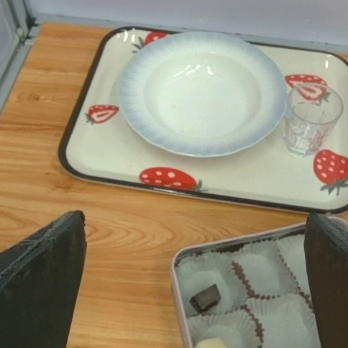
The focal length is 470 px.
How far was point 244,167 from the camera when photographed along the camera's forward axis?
557mm

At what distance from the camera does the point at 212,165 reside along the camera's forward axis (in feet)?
1.83

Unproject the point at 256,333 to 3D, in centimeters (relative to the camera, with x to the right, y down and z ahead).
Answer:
(7.5, 14.5, 42.2)

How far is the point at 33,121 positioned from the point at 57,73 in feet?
0.29

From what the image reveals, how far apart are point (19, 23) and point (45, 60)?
0.378 ft

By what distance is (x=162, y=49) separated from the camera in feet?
2.04

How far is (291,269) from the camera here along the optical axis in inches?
18.05

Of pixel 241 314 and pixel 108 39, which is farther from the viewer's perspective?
pixel 108 39

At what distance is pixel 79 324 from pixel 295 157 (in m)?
0.31

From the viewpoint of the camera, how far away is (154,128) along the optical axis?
1.817 feet

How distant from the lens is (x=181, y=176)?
549 mm

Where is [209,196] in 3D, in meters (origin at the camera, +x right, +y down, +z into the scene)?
(0.041, 0.025, 0.533)

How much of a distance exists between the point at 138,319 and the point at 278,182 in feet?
0.73

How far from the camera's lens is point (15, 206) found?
1.749 feet

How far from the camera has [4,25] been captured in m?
0.71

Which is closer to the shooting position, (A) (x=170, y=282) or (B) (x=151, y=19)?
(A) (x=170, y=282)

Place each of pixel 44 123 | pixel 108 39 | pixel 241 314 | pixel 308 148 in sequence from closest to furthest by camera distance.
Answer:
1. pixel 241 314
2. pixel 308 148
3. pixel 44 123
4. pixel 108 39

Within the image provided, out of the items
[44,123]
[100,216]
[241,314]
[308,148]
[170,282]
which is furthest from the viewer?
[44,123]

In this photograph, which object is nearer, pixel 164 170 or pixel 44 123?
pixel 164 170

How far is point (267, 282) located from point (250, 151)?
6.98 inches

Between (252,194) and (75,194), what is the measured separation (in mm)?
204

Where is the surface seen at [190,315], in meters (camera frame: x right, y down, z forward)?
(0.016, 0.135, 0.446)

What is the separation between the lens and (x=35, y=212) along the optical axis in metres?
0.53
